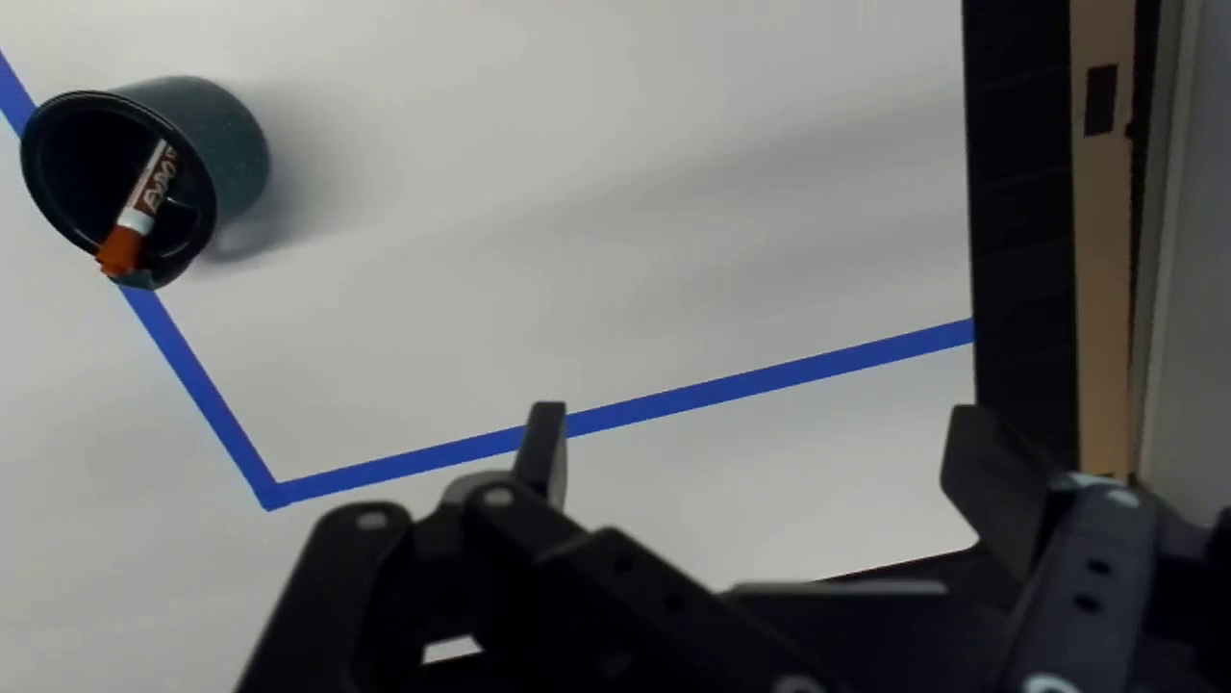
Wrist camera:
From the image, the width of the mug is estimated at 5.1 inches.
